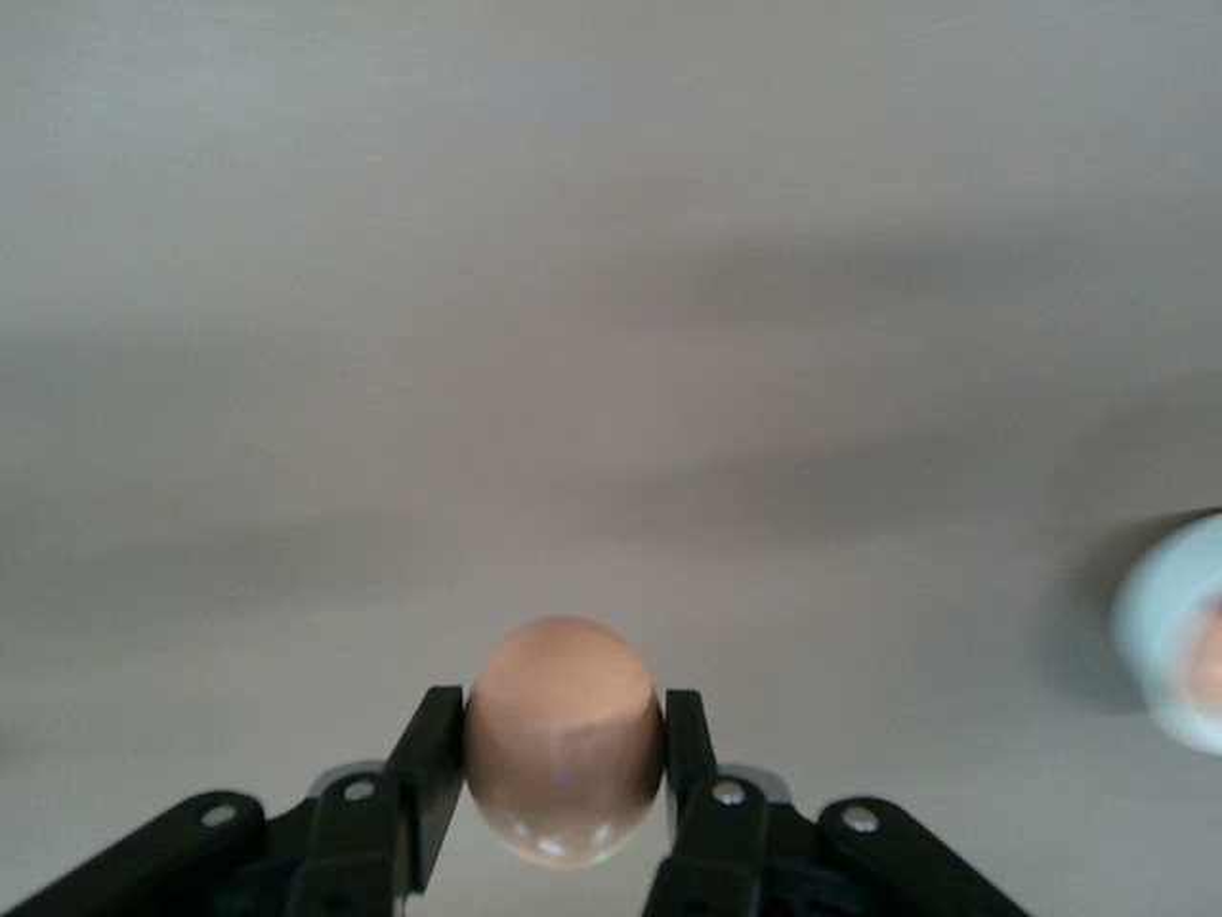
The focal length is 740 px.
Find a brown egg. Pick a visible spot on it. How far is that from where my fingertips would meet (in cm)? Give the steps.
Where the fingertips would meet: at (567, 730), depth ≈ 16.4 cm
Brown egg: at (562, 753), depth ≈ 13.8 cm
Forward = object depth − fingertip depth = 13.8 − 16.4 = -2.6 cm
Right of the fingertips ≈ 0.1 cm
Down from the fingertips ≈ -0.5 cm
Straight-line distance = √(forward² + right² + down²) = √((-2.6)² + 0.1² + (-0.5)²) = 2.6 cm
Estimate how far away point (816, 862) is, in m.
0.106
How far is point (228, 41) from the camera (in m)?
0.253
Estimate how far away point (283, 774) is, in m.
0.379
